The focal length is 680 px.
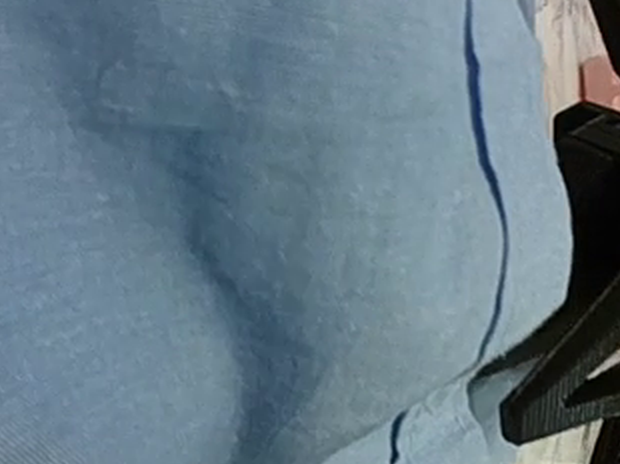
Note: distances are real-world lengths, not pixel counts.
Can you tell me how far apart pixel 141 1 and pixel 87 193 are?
22 mm

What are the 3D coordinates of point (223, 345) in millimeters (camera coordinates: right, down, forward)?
(-12, 15, 90)

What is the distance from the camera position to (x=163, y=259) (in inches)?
3.22

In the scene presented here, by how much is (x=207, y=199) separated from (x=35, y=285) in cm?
2.5

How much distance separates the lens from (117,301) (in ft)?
0.252

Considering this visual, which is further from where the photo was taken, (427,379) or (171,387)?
(427,379)

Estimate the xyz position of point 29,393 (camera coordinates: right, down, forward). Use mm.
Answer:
(-30, 17, 67)

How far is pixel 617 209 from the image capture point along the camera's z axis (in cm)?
18.0

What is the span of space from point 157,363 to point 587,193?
0.470 feet

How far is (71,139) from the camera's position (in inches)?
2.78

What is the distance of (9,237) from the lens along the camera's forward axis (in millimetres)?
65

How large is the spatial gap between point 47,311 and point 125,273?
1.1cm

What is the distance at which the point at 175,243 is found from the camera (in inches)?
3.27

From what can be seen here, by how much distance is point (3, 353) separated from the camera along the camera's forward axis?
6.5 cm

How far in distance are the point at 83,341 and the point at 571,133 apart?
0.539ft

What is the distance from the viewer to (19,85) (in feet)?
0.213

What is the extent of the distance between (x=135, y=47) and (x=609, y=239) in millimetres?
157

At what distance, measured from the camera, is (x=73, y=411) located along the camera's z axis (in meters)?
0.071

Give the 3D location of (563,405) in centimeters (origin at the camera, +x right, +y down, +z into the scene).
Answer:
(6.1, 4.3, 15.3)

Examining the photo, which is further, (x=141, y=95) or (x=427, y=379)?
(x=427, y=379)
